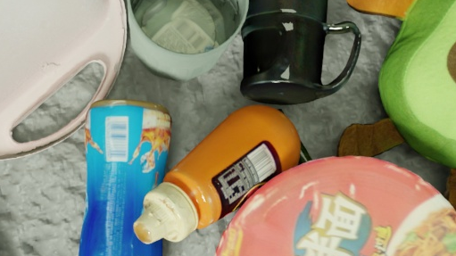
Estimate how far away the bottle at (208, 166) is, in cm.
59.5
